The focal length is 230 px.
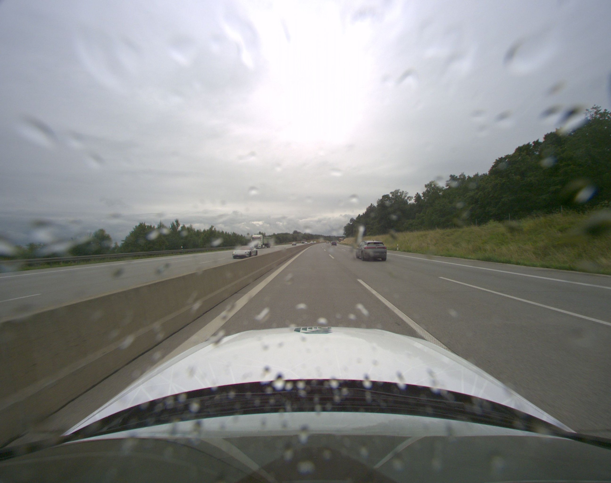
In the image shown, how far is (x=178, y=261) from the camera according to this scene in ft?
74.7

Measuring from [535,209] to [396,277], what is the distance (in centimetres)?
3243

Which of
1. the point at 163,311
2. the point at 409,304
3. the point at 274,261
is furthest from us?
the point at 274,261

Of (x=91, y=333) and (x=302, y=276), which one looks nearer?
(x=91, y=333)

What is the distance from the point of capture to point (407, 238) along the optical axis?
150 ft

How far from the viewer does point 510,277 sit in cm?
919

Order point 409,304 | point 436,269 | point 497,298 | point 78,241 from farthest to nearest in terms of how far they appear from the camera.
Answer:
point 78,241 → point 436,269 → point 497,298 → point 409,304

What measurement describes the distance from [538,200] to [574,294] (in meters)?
32.3

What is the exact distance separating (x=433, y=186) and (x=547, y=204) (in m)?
53.8

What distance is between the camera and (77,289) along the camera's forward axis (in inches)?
365

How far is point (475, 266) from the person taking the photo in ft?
42.8

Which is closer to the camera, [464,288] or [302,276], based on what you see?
[464,288]

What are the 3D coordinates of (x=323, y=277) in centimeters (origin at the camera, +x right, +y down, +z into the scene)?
(58, 156, 967)

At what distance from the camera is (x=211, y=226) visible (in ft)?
195

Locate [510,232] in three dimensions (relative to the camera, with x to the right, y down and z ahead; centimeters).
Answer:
(1926, -74, 2188)

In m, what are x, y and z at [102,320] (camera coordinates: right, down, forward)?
(-2.47, 0.94, 2.73)

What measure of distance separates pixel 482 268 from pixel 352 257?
10.4 metres

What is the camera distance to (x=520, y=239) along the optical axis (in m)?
20.2

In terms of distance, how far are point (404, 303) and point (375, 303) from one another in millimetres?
663

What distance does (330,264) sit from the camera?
49.9 feet

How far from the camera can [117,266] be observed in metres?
18.2

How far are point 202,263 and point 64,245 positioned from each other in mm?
69304
